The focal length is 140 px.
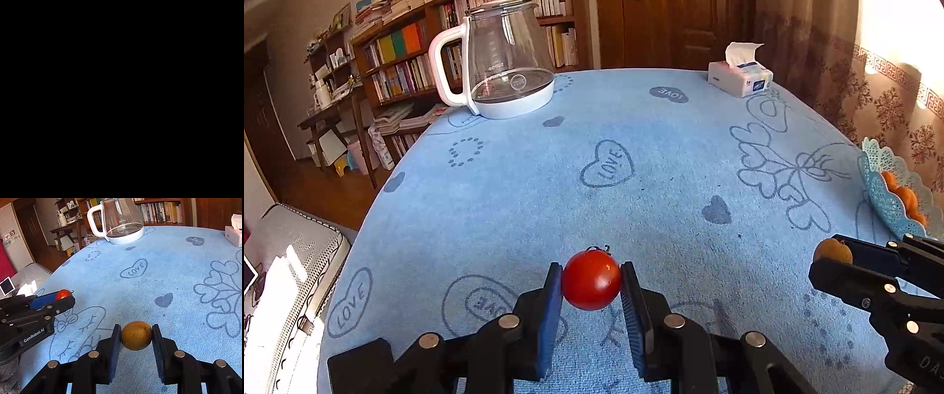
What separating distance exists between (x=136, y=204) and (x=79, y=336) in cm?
150.4

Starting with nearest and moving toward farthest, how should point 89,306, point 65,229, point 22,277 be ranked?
point 89,306
point 22,277
point 65,229

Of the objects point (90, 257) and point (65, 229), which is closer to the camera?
point (90, 257)

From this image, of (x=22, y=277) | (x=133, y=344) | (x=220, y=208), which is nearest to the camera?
(x=133, y=344)

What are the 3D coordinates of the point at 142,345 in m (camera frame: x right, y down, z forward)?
(0.017, 0.041, 0.108)

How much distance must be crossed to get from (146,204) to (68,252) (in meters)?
2.27

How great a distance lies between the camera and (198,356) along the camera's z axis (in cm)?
14.7

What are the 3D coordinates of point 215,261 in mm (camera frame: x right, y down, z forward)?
(229, -85, 270)

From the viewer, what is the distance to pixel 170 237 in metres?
0.42

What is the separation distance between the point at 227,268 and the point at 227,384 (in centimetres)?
29.9

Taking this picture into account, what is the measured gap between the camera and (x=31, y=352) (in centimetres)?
22.1

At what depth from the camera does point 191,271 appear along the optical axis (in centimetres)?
27.2

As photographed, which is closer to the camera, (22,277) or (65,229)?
(22,277)

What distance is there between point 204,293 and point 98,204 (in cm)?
200.4

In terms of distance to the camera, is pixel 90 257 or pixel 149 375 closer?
pixel 149 375

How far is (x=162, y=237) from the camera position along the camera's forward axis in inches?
17.16

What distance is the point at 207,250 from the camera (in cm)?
31.3

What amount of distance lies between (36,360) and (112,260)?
1.066ft

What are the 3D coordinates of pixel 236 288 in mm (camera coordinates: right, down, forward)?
(223, -14, 196)

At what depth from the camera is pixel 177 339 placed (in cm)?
17.7

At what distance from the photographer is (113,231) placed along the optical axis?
18.13 inches

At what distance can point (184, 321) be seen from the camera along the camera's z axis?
194 millimetres

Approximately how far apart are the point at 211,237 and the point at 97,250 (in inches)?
16.15
